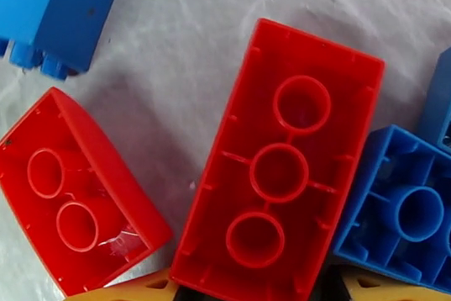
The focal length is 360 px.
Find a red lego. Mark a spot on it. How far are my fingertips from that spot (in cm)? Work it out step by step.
Where the fingertips would meet: pixel (267, 280), depth ~ 9.0 cm
Red lego: pixel (279, 171), depth ~ 7.7 cm
Ahead = object depth - fingertip depth = 7.7 - 9.0 = -1.3 cm
Right of the fingertips ~ 0.2 cm
Down from the fingertips ~ -3.4 cm
Total distance = sqrt(ahead**2 + right**2 + down**2) = sqrt((-1.3)**2 + 0.2**2 + (-3.4)**2) = 3.6 cm
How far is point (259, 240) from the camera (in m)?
0.07
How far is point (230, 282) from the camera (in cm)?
7.3
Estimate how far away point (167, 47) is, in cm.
10.3
